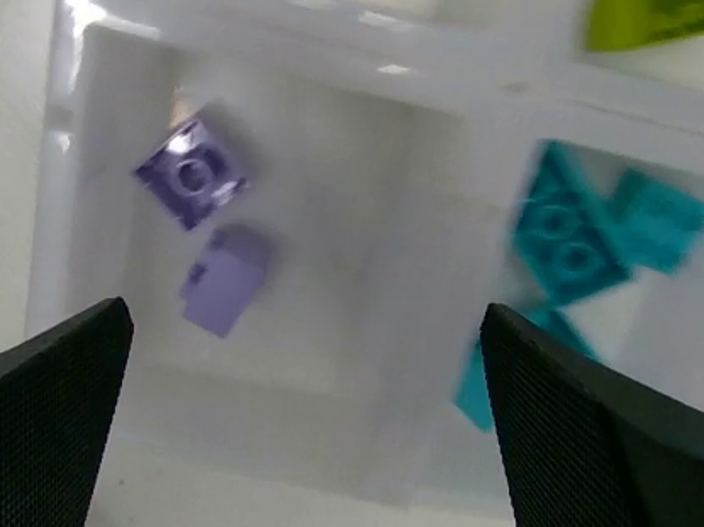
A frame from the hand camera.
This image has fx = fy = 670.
**Question:** What is the distance between the camera and the tray at (350, 49)?
**Answer:** around 17 cm

**Question:** Please report the distance between the lens and the teal bricks at (575, 241).
**Answer:** around 24 cm

**Question:** Camera distance of the point at (51, 322)?
**Answer:** around 20 cm

**Question:** What's the distance from my viewpoint to the point at (187, 192)?
**Answer:** around 24 cm

**Question:** Not the pixel distance, the real one: how far is the tray at (350, 49) from the point at (187, 192)?
**Answer:** around 9 cm

**Question:** If you stretched a string from the point at (223, 241) straight to the teal bricks at (575, 241), how long would it be?
**Answer:** around 13 cm

**Question:** Checking: how far is the point at (223, 241) from my camera right now?
**Answer:** around 25 cm

